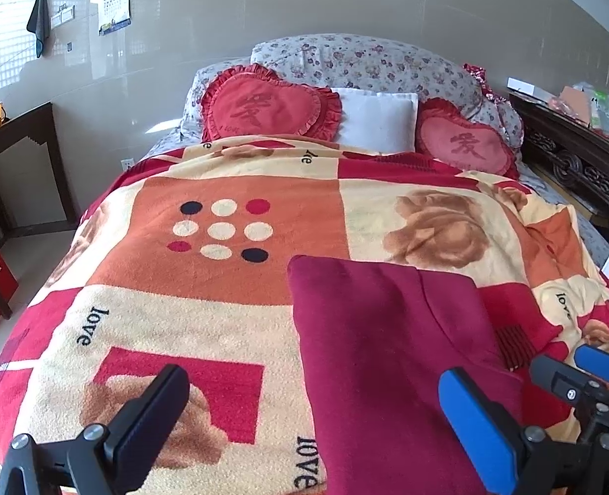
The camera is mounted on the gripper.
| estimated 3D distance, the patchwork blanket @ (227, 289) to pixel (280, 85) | 74.9 centimetres |
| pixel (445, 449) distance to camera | 15.3 centimetres |
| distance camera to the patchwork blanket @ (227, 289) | 34.8 centimetres |
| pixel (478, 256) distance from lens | 38.4 centimetres |
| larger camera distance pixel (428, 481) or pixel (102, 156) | pixel (102, 156) |
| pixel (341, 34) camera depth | 92.8 centimetres |
